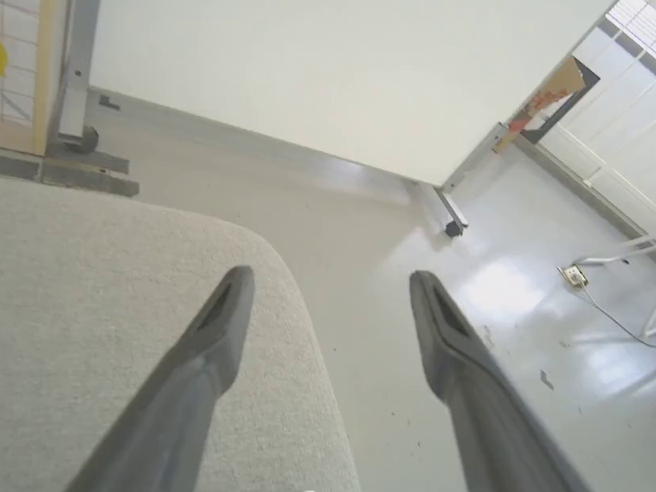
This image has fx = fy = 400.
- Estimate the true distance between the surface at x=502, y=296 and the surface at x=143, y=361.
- Roughly 51.0 inches in a straight line.
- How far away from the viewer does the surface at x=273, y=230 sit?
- The camera is 38.3 inches from the surface at x=273, y=230.
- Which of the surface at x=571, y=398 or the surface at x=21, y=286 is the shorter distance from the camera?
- That's the surface at x=21, y=286.
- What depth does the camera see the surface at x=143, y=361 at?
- I'd say 9.9 inches.
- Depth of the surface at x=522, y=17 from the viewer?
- Estimated at 39.0 inches.
